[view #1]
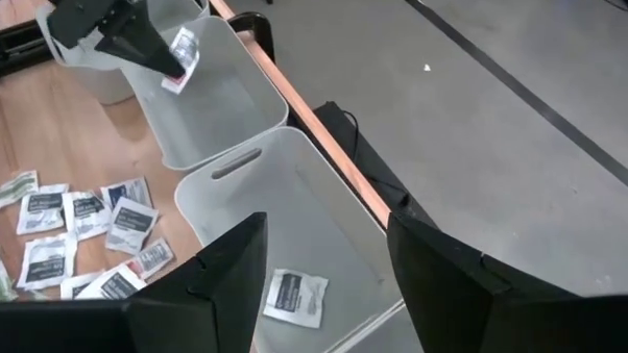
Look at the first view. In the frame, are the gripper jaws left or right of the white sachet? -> right
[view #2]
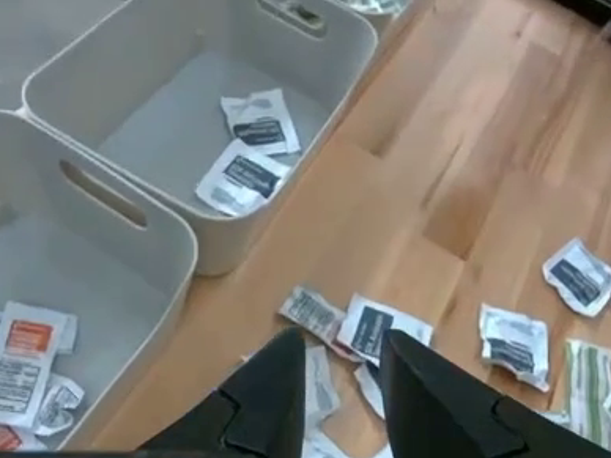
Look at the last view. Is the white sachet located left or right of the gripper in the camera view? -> right
